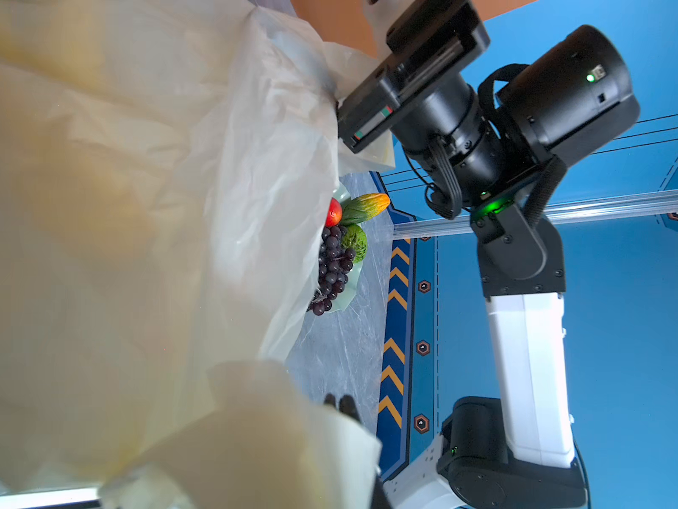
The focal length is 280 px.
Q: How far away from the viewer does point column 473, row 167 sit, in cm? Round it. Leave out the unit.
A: 21
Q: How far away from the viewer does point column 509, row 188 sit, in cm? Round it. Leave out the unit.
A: 22
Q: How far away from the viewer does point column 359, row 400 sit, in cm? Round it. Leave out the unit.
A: 70
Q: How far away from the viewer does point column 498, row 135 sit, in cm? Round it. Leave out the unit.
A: 22
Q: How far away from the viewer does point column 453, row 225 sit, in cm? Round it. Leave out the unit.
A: 102
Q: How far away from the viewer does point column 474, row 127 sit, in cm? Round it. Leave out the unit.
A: 20
